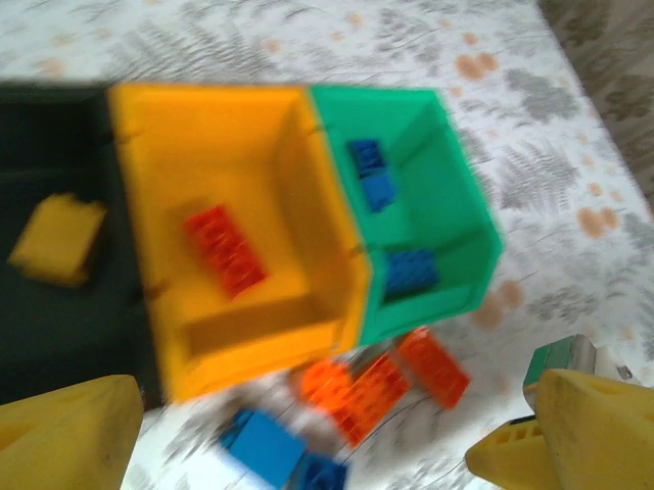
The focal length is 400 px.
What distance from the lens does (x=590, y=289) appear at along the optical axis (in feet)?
1.41

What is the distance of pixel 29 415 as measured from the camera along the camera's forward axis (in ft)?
0.23

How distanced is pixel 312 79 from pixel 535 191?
0.923ft

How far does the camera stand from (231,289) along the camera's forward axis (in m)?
0.26

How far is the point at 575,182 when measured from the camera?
0.49 m

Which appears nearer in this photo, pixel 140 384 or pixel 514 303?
pixel 140 384

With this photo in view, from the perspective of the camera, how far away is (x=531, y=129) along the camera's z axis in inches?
19.47

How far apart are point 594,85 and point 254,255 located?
0.64 meters

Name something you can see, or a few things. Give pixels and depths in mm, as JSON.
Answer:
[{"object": "containers", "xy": [220, 332], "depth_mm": 270}]

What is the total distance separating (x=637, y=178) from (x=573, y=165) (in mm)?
177

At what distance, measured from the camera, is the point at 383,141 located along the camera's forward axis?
14.54 inches

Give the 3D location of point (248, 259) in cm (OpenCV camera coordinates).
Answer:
(-5.6, 1.0, 27.4)

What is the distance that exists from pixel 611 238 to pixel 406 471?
38.4 centimetres

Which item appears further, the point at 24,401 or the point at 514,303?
the point at 514,303

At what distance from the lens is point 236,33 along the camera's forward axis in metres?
0.37

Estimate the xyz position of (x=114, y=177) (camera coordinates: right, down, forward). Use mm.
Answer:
(-112, -36, 206)

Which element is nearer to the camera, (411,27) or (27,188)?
(27,188)

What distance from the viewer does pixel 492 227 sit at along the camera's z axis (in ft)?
0.98
